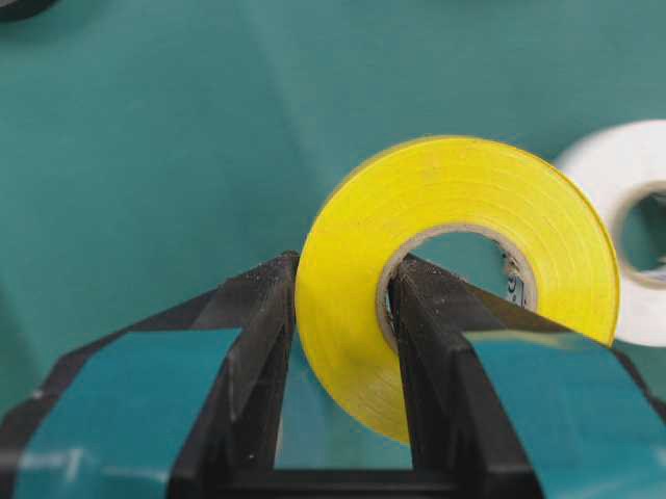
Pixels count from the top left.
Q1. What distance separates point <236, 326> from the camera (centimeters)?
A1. 10.6

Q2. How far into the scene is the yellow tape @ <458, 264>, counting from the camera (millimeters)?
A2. 245

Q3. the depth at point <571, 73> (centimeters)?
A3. 23.6

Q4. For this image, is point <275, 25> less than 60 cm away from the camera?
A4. Yes.

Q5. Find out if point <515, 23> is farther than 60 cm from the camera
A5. No.

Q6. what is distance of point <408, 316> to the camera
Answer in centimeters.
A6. 12.5

